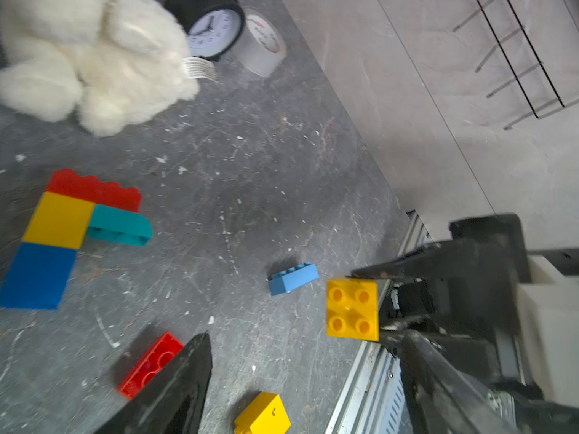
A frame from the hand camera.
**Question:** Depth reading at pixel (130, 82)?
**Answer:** 25.3 cm

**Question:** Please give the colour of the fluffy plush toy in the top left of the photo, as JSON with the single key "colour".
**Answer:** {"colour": "white"}

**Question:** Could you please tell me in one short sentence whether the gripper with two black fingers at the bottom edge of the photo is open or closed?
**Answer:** The gripper is open, with its two fingers apart.

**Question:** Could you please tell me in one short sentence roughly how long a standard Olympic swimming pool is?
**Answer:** A standard Olympic swimming pool is 50 metres long.

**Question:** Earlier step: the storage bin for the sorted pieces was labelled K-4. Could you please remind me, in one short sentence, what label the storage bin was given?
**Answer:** The storage bin was labelled K-4.

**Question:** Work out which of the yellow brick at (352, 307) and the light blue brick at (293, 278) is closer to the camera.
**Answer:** the yellow brick

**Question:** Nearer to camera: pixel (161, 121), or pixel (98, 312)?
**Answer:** pixel (98, 312)

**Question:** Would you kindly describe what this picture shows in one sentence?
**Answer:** Colourful toy bricks lie on a worn dark grey surface with a white plush toy, a small clock and a roll of tape behind them, while a black robotic arm on the right holds a yellow brick.

